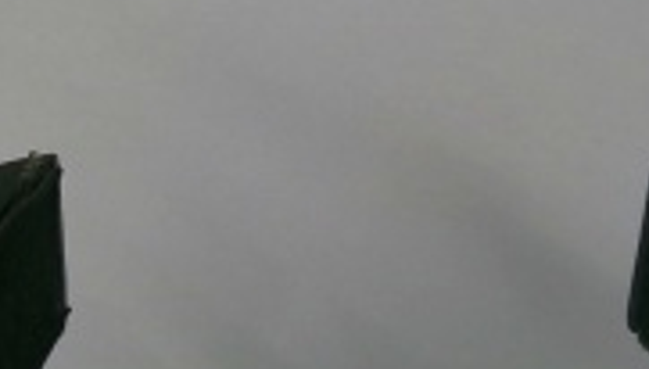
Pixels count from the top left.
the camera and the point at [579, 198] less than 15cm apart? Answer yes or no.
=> no
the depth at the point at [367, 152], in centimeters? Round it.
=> Looks like 19cm.
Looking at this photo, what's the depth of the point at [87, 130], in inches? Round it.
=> About 8in.
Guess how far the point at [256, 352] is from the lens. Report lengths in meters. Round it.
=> That's 0.17m.
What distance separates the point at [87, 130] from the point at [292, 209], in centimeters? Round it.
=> About 6cm apart.
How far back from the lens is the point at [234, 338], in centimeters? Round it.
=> Around 17cm.
